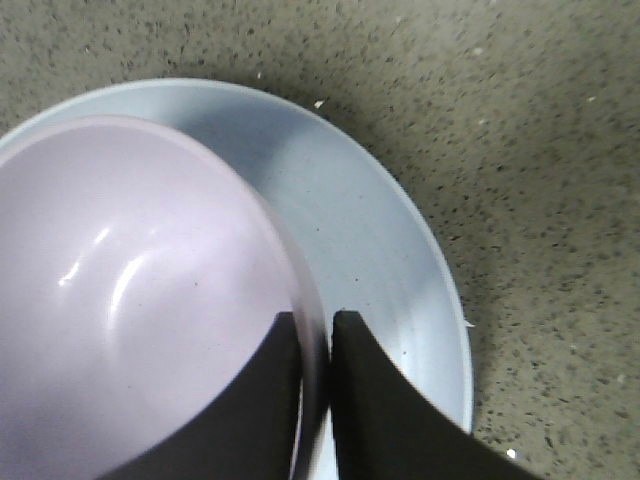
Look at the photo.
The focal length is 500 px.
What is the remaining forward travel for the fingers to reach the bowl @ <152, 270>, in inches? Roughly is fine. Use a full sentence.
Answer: The axial distance from the jaws to the bowl @ <152, 270> is 2 in.
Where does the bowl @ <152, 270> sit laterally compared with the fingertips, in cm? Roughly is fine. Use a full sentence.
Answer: To line the gripper up with the bowl @ <152, 270>, it needs to move 6 cm left.
